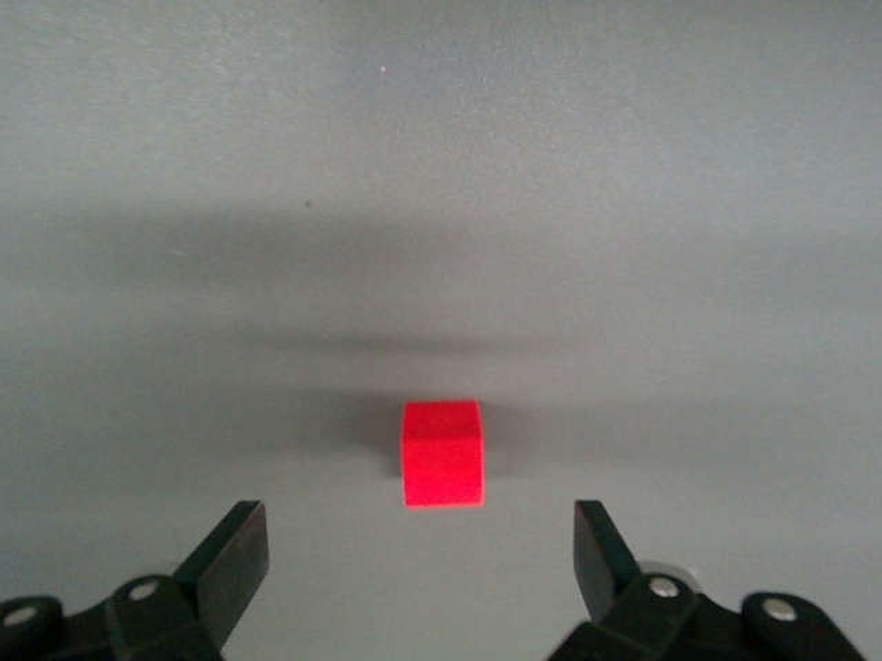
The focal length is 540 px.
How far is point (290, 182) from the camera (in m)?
0.221
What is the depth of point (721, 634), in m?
0.098
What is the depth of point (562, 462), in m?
0.273
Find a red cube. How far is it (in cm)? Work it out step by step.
Location: (443, 439)
Edge pixels: (441, 403), (443, 506)
Size in the image = sqrt((443 - 441)^2 + (506 - 403)^2) = 103 px
Real size ≈ 4.7 cm
Depth = focal length * real size / size in the image = 540 * 4.7 / 103 = 24.6 cm
